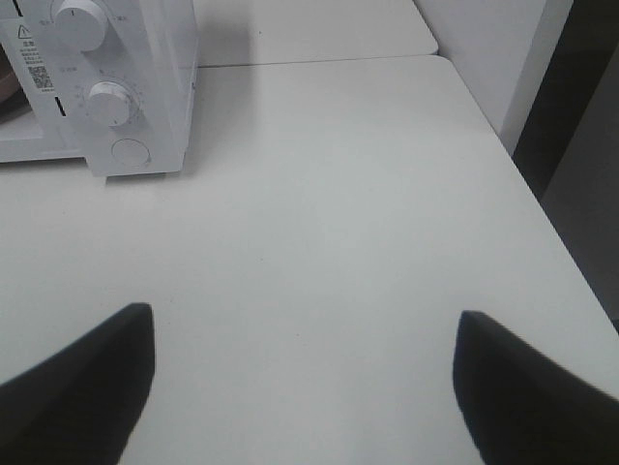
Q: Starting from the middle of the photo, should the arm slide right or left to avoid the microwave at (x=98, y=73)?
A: Right.
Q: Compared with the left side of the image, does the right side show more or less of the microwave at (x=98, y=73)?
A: Less.
